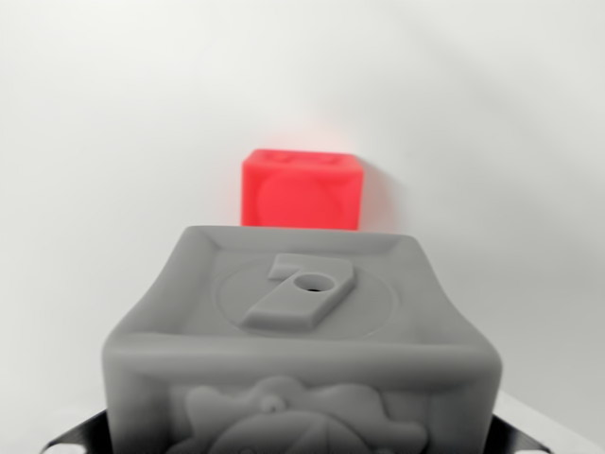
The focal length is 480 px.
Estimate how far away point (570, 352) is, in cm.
29.3
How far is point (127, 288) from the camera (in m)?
0.280
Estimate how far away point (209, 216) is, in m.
0.268
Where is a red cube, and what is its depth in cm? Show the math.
Pixel: (307, 189)
Edge pixels: (242, 186), (360, 191)
Size in the image = √((360 − 242)² + (191 − 186)²) = 118 px
Physical size ≈ 5.3 cm
Distance from the camera = focal length × physical size / size in the image = 480 × 5.3 / 118 = 21.6 cm
